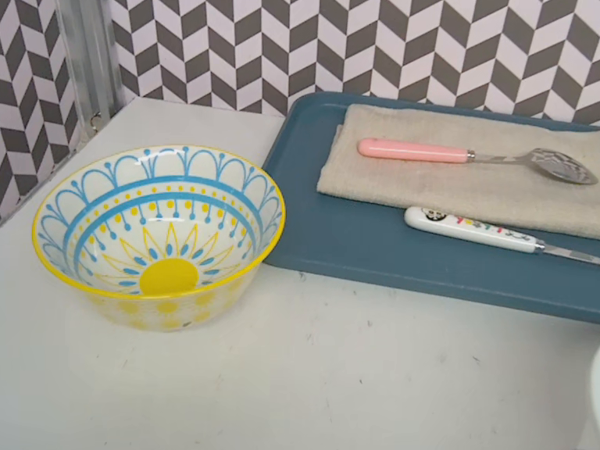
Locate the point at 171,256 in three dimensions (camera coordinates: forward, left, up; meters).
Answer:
(0.315, 0.077, -0.017)

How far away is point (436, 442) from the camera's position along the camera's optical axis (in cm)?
24.4

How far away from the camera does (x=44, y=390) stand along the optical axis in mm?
247

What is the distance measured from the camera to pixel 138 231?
12.56 inches

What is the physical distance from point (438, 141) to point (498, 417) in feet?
0.69

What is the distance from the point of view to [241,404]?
0.25m

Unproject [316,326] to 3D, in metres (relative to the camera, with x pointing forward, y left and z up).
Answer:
(0.286, -0.008, -0.048)

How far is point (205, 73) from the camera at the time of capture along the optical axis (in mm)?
483

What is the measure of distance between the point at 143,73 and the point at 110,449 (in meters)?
0.36

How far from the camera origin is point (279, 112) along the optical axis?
1.604ft

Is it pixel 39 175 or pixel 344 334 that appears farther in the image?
pixel 39 175

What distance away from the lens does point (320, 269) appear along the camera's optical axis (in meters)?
0.31

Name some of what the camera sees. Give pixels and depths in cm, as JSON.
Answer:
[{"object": "tray", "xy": [469, 277], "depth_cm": 31.3}, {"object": "bowl", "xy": [160, 230], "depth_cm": 32.3}]

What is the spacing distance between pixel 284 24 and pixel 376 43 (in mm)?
81

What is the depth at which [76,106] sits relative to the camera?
1.665 ft

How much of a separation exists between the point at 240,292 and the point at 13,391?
113 mm

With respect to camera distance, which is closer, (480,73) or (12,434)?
(12,434)

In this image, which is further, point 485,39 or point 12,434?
point 485,39
